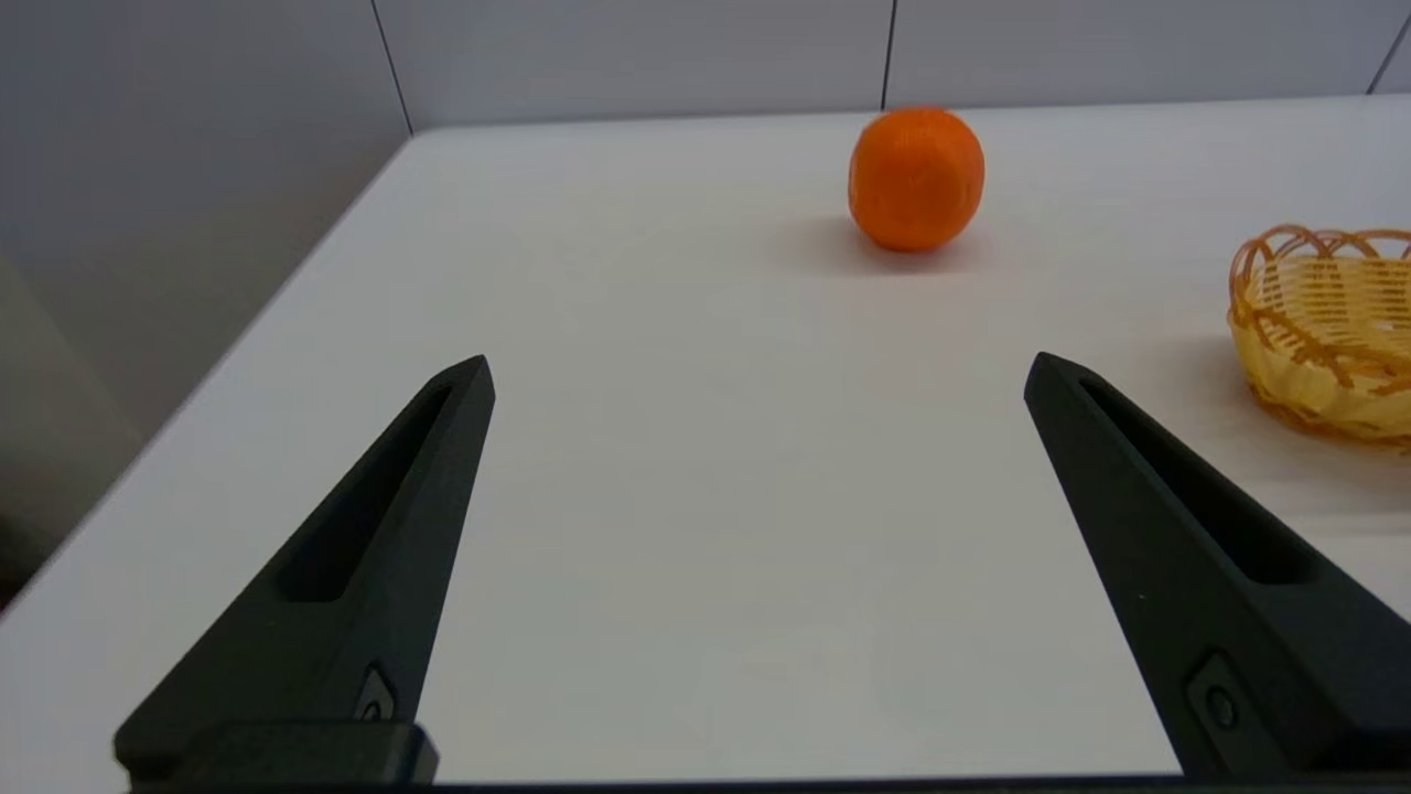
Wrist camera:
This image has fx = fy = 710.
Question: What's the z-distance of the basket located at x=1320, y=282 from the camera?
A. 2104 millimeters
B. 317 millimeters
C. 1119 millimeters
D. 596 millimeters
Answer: B.

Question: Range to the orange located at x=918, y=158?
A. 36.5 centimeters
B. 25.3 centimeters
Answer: A.

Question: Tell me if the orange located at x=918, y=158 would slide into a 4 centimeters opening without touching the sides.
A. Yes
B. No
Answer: B.

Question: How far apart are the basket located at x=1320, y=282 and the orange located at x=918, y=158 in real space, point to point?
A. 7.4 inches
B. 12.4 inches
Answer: A.

